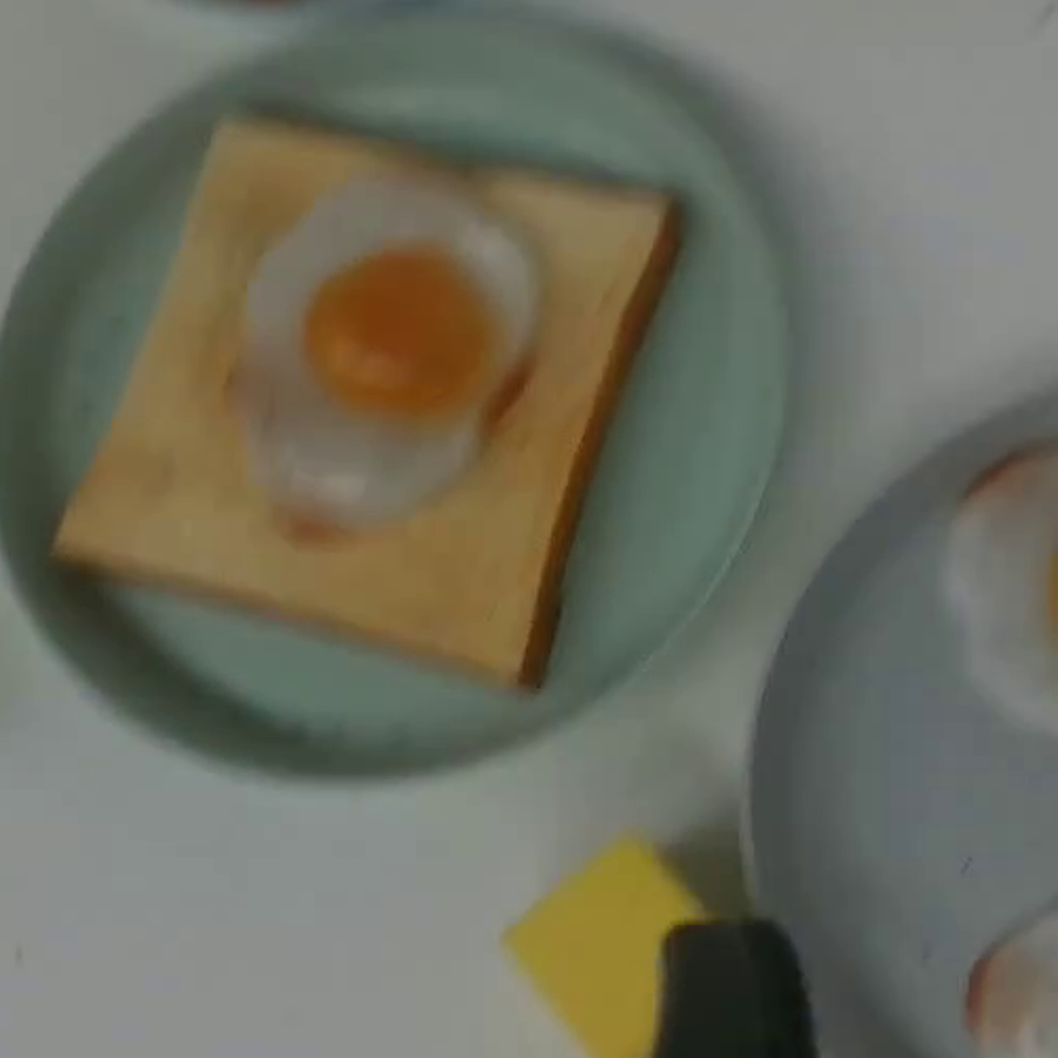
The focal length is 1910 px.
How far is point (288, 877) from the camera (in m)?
0.426
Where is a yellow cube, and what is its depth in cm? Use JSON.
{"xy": [590, 936], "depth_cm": 36.8}
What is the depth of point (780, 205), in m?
0.437
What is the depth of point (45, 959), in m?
0.437
